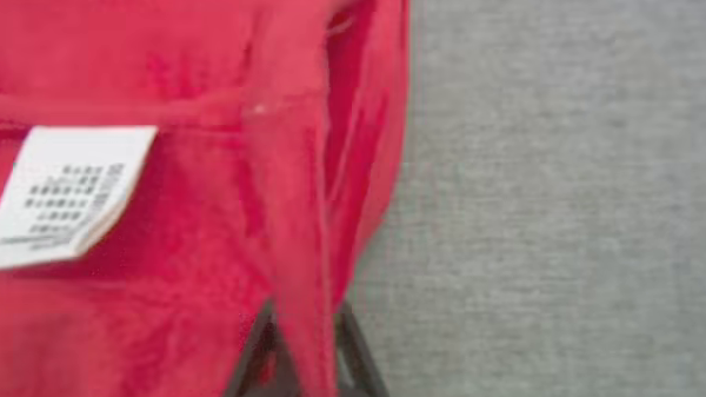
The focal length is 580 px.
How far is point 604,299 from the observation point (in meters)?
0.111

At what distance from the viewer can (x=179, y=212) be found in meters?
0.111

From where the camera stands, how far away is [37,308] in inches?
4.03

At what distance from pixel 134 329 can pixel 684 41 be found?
5.14 inches

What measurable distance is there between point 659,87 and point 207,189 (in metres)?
0.097

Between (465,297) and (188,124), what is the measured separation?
0.209ft

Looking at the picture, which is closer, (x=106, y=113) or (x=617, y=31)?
(x=106, y=113)

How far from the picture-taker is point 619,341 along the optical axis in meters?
0.108

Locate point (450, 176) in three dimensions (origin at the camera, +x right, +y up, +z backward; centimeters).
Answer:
(2.0, 0.4, -12.2)

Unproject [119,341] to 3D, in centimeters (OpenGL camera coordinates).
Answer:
(-4.3, -2.6, -10.2)

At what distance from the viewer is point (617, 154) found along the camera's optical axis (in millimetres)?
123

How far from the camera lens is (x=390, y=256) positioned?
0.115 meters

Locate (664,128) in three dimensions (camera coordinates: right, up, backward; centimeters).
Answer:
(6.4, 1.4, -12.5)

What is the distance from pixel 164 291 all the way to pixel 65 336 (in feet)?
0.065

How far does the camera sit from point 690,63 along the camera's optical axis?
0.433 ft

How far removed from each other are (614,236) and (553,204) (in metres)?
0.013

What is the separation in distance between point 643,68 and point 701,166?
0.025 m

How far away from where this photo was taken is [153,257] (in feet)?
0.357

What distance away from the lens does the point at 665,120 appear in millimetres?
126

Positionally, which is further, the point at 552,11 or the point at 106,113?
the point at 552,11
